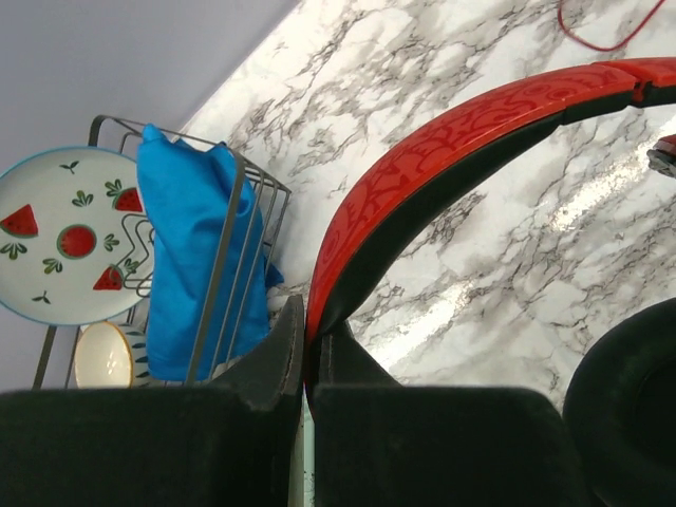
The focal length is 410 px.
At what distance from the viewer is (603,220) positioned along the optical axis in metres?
0.360

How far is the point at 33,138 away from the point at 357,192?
500 millimetres

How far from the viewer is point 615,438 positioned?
0.464ft

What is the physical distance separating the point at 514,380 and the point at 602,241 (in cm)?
14.6

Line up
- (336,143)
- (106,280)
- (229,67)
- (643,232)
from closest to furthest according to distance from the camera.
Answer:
(643,232), (336,143), (106,280), (229,67)

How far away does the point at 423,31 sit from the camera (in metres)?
0.436

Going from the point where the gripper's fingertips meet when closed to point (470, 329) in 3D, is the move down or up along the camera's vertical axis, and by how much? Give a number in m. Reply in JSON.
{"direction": "down", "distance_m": 0.049}

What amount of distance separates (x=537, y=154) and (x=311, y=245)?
0.248 metres

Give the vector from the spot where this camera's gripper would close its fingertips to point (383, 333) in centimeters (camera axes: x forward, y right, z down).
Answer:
(28.0, 5.1, 5.9)

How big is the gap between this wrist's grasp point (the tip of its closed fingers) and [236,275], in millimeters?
260

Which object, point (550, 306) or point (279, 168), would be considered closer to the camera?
point (550, 306)

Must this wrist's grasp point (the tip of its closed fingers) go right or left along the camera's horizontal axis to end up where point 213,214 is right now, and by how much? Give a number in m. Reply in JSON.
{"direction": "left", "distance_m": 0.110}

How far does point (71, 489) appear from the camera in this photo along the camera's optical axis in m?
0.029

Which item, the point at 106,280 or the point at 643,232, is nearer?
the point at 643,232

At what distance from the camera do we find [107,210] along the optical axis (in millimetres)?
474

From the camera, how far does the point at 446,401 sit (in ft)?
0.106

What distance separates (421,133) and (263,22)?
1.590ft

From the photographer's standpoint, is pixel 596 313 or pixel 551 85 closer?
pixel 551 85

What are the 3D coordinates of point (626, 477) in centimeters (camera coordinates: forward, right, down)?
(13.4, 9.4, 7.2)

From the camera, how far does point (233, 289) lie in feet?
1.291

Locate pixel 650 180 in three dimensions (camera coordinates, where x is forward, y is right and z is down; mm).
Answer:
(348, 263, -67)

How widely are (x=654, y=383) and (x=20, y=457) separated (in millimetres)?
183

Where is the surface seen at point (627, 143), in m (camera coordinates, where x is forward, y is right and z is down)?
(0.356, 0.250, -0.100)

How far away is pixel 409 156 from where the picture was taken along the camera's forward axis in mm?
105

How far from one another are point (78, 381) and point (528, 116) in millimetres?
594

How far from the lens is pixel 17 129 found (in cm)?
43.7

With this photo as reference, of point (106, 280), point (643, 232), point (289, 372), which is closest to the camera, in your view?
point (289, 372)
